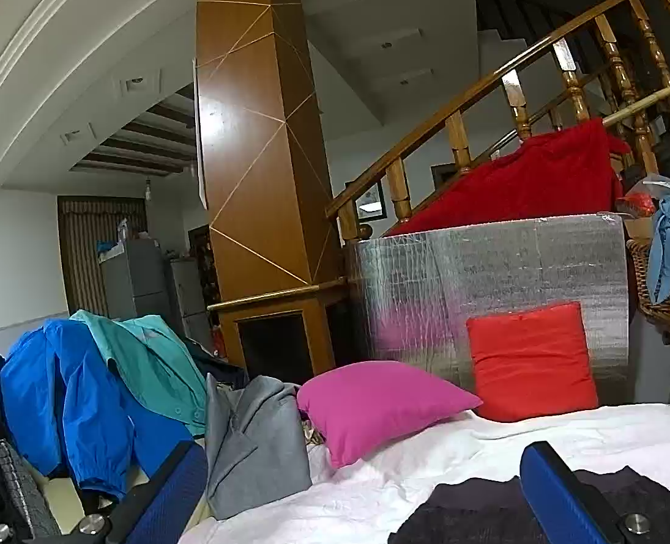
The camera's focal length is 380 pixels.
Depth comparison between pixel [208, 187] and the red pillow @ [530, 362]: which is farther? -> pixel [208, 187]
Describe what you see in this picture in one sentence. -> A robot gripper reaches toward a white-covered surface with two bright pillows and piles of clothes, in a room with a wood-panelled pillar and a wooden staircase railing.
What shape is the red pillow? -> Roughly square
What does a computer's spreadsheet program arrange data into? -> Rows and columns of cells
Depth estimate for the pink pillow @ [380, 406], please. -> 83 cm
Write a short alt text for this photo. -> Colourful pillows and heaped clothes in a living space beside a staircase.
